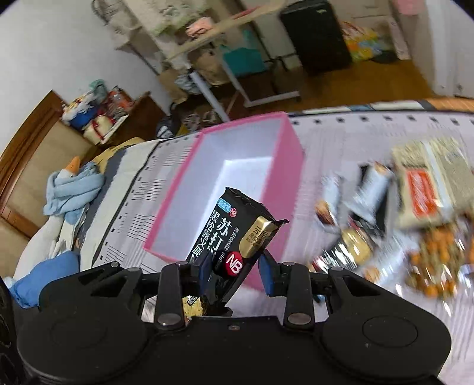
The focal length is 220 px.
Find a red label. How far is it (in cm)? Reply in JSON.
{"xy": [234, 264], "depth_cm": 12.1}
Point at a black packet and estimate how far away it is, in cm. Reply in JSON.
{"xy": [239, 227], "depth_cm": 12.6}
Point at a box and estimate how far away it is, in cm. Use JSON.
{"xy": [255, 155], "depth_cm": 47.8}
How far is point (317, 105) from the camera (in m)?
1.10
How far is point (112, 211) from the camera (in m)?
0.74
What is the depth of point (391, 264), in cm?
20.9
